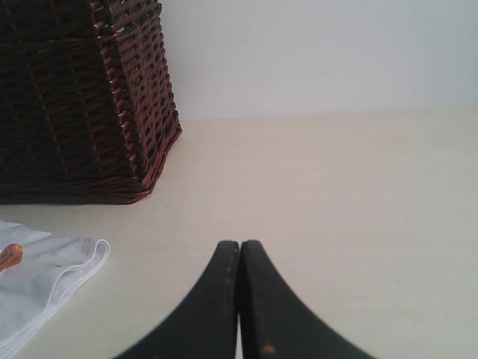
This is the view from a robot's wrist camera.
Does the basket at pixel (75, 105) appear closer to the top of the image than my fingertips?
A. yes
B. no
A
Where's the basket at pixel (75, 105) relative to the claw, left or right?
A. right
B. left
B
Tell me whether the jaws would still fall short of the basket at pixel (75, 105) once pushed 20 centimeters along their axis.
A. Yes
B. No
A
